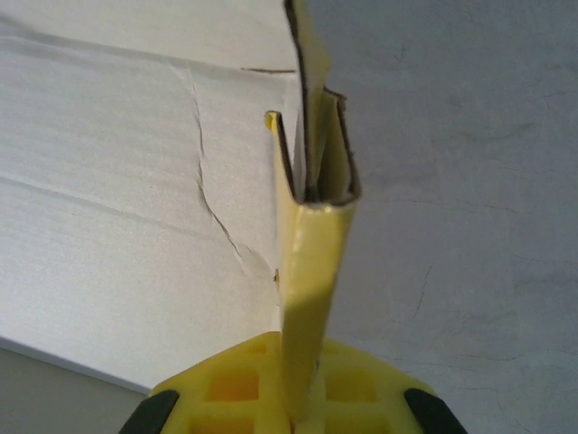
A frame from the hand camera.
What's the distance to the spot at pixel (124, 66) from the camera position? 19.8 cm
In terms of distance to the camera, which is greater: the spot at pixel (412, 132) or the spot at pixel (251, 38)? the spot at pixel (412, 132)
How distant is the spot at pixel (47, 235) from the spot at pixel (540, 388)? 38.8 cm
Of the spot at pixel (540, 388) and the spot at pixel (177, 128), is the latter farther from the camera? no
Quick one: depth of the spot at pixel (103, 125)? 19.8 cm
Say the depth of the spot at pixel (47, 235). 19.5 cm
